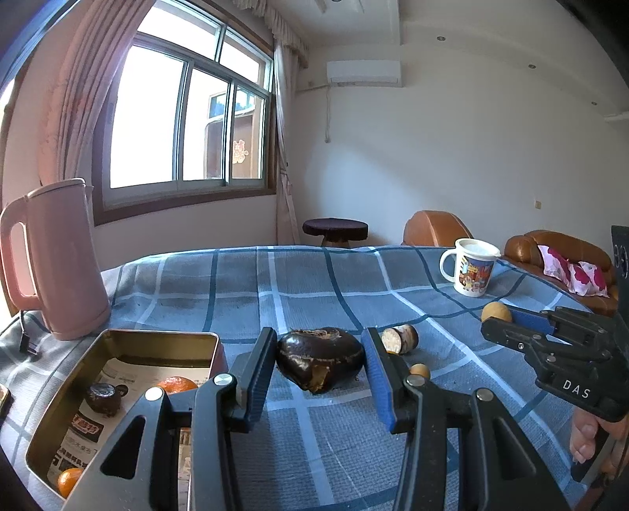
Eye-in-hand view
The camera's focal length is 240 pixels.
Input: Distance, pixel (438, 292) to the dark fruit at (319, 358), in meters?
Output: 0.410 meters
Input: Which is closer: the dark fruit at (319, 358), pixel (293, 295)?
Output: the dark fruit at (319, 358)
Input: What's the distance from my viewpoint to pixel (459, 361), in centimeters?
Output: 23.6 centimeters
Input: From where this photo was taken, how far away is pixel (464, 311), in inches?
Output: 14.0 inches
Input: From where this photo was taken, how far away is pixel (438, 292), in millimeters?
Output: 431 millimeters
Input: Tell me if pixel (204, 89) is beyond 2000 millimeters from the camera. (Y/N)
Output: N
